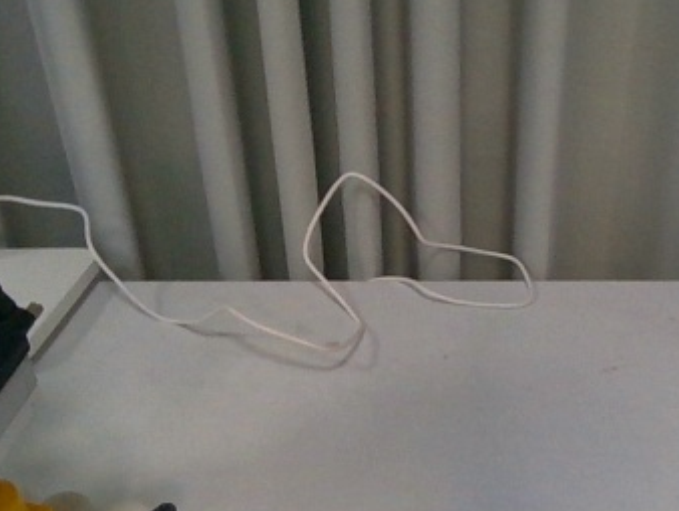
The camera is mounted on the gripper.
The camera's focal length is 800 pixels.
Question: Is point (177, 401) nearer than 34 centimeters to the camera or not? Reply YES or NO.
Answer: NO

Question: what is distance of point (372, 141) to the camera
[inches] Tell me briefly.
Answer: The range from the camera to point (372, 141) is 23.1 inches.

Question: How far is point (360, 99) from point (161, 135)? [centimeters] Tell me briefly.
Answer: Point (360, 99) and point (161, 135) are 16.9 centimeters apart.

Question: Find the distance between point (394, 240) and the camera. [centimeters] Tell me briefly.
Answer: In this image, the depth of point (394, 240) is roughly 62.3 centimeters.

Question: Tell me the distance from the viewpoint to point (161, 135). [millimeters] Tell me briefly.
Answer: Point (161, 135) is at a depth of 648 millimeters.

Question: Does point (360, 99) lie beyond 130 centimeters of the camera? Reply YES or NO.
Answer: NO

